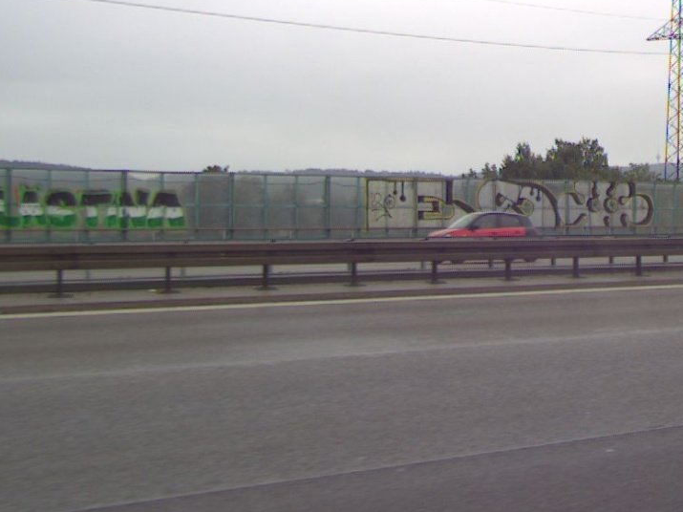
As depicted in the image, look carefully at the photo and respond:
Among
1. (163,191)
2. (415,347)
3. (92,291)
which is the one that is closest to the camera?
(415,347)

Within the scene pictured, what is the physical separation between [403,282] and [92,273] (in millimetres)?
4248

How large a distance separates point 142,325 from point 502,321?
11.6ft

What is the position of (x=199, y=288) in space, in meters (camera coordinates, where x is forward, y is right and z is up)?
(12.95, -1.78, -0.38)

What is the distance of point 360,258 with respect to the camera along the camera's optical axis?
1562 centimetres

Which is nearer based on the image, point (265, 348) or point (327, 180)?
point (265, 348)

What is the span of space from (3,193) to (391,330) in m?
25.3

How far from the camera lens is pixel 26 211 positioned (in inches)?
1274

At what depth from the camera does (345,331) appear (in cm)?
915

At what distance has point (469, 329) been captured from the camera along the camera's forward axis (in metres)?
9.30

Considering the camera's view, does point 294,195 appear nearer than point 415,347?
No

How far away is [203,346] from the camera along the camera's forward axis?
334 inches

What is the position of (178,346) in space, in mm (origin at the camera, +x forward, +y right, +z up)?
(8628, -1348, -736)

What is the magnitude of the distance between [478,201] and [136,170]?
12.8 metres

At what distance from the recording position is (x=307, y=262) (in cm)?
1505

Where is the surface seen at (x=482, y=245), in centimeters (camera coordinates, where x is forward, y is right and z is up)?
(1510, 227, 15)

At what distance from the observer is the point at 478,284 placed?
13558 mm

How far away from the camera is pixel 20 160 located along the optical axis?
32242 millimetres

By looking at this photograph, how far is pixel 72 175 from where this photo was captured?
32.7 meters

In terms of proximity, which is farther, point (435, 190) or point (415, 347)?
point (435, 190)

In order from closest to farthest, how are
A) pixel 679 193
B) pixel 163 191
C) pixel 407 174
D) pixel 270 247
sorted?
pixel 679 193 → pixel 270 247 → pixel 163 191 → pixel 407 174

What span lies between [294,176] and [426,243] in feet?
68.1

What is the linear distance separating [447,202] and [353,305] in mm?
26190
